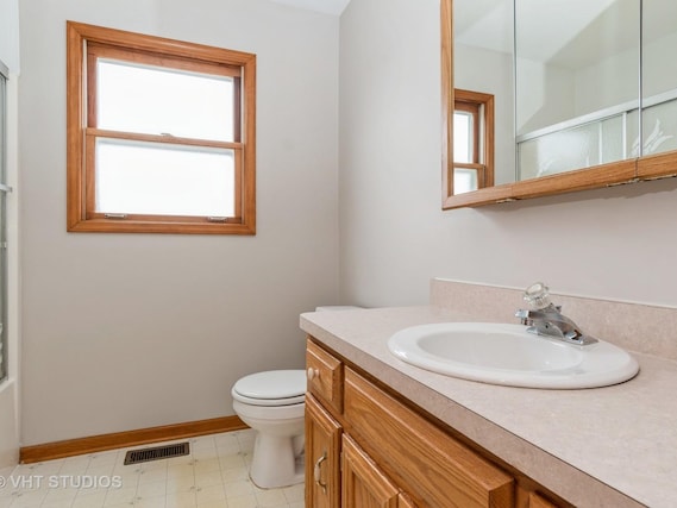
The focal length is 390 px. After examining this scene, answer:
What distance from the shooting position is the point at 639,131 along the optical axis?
0.85 m

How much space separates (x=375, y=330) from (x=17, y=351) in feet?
6.06

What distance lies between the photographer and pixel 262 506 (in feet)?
5.24

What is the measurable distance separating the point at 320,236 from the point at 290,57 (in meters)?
1.10

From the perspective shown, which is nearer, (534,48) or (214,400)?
(534,48)

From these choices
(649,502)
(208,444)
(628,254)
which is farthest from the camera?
(208,444)

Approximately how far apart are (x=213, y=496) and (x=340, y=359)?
113 cm

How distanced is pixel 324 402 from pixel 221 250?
1.35 meters

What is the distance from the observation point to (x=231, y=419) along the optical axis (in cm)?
224

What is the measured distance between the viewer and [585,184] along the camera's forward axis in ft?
2.99

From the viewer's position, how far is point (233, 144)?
228cm

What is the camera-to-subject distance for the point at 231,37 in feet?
7.35

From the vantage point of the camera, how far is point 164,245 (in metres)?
2.12

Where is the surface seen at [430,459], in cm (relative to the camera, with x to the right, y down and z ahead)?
(15, 34, 64)

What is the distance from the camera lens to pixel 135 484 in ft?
5.64

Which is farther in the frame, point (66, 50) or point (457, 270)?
point (66, 50)

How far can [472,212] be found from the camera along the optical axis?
4.48ft

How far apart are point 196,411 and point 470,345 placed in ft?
5.76

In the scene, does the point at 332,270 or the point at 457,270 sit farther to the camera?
the point at 332,270

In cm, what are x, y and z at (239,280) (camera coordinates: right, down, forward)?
(-57, 15, 227)

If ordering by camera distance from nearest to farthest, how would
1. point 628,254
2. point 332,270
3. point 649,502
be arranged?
point 649,502 < point 628,254 < point 332,270

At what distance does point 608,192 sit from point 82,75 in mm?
2344

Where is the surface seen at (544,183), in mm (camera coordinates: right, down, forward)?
(533, -182, 1022)
